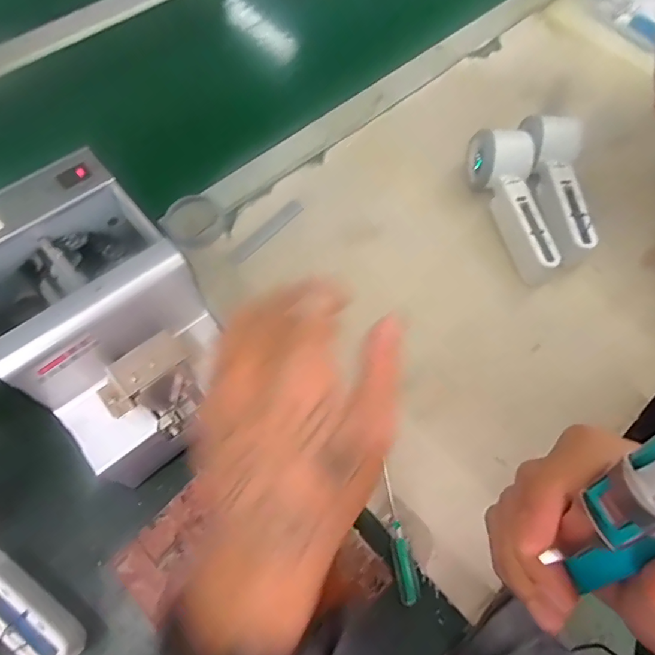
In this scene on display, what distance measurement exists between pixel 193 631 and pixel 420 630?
208 mm

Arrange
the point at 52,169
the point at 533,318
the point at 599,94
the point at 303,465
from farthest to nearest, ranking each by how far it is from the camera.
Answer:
the point at 599,94 → the point at 533,318 → the point at 52,169 → the point at 303,465

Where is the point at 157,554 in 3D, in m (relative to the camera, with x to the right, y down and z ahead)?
(-0.115, 0.154, 0.326)

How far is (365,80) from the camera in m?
1.462

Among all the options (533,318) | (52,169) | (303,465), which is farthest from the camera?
(533,318)

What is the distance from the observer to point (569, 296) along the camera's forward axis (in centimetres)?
46.7

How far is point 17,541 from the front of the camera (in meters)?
0.362

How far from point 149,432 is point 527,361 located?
0.322 meters

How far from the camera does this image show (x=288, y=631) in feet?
0.651

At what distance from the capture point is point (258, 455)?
0.214 m

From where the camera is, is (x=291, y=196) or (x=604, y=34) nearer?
(x=291, y=196)

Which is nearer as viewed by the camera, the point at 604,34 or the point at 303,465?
the point at 303,465

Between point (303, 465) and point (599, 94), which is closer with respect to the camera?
point (303, 465)

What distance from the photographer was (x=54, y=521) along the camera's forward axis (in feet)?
1.224

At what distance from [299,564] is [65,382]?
0.207m

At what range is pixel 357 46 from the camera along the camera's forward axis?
54.91 inches

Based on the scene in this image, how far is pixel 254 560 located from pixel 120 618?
0.219 metres

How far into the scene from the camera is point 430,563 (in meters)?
0.363

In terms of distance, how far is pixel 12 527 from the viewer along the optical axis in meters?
0.365

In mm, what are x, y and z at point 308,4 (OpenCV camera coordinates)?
(-52, -898, 1341)

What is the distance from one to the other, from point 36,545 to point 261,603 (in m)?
0.258

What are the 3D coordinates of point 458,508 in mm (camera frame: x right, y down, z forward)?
(105, 144, 384)

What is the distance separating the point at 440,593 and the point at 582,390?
212 mm
